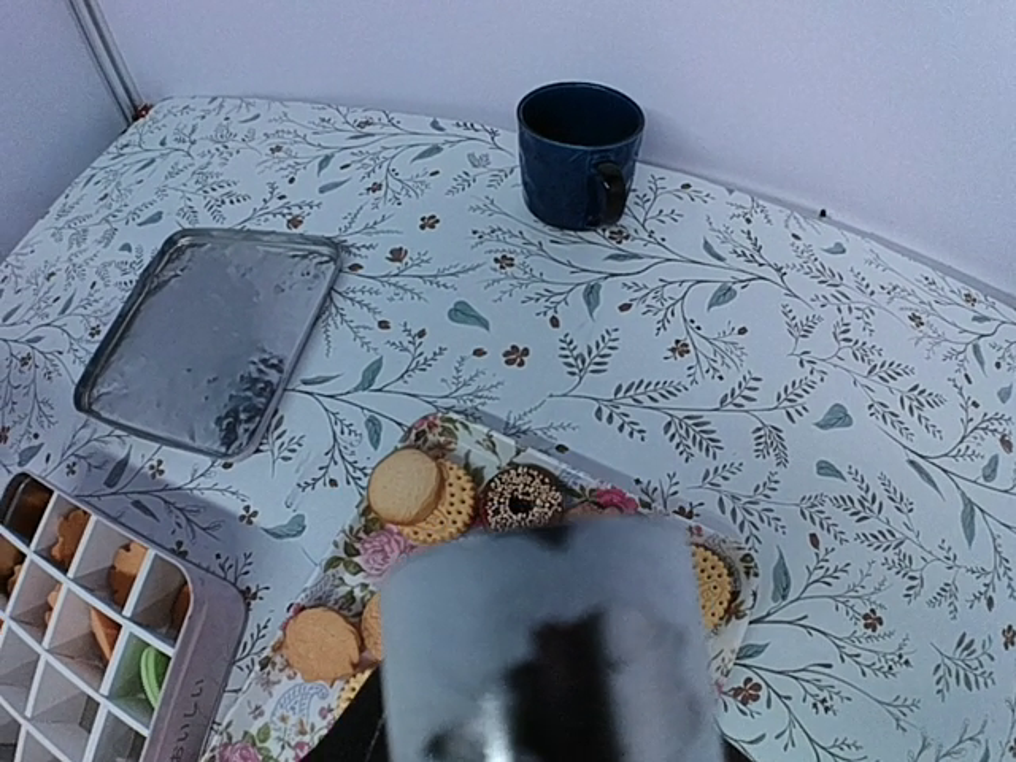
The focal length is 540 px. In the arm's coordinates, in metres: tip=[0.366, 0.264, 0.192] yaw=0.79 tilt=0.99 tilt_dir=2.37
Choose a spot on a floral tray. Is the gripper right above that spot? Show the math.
Floral tray: pixel (280, 715)
Where the gripper would land: (524, 669)
Error right in the image ~ -0.129 m
Error up in the image ~ -0.032 m
Image right, in the arm's axes = (cos(yaw), sin(yaw)) = (cos(0.79), sin(0.79)) = (0.704, 0.710)
Image up, in the arm's axes = (-sin(yaw), cos(yaw)) = (-0.710, 0.704)
Move = error right * image right + error up * image up = -0.129 * (0.704, 0.710) + (-0.032) * (-0.710, 0.704) = (-0.068, -0.114) m
Target = tip + move = (0.366, 0.264) + (-0.068, -0.114) = (0.298, 0.150) m
Distance to move = sqrt((-0.068)**2 + (-0.114)**2) = 0.133 m
Lined up (within 0.02 m)? 0.133 >= 0.02, so no
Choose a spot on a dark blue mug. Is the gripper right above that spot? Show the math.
Dark blue mug: pixel (580, 127)
Where the gripper would land: (524, 669)
Error right in the image ~ 0.056 m
Error up in the image ~ 0.361 m
Image right, in the arm's axes = (cos(yaw), sin(yaw)) = (cos(0.79), sin(0.79)) = (0.704, 0.710)
Image up, in the arm's axes = (-sin(yaw), cos(yaw)) = (-0.710, 0.704)
Move = error right * image right + error up * image up = 0.056 * (0.704, 0.710) + 0.361 * (-0.710, 0.704) = (-0.217, 0.294) m
Target = tip + move = (0.366, 0.264) + (-0.217, 0.294) = (0.149, 0.558) m
Distance to move = sqrt((-0.217)**2 + 0.294**2) = 0.365 m
Lined up (within 0.02 m)? 0.365 >= 0.02, so no
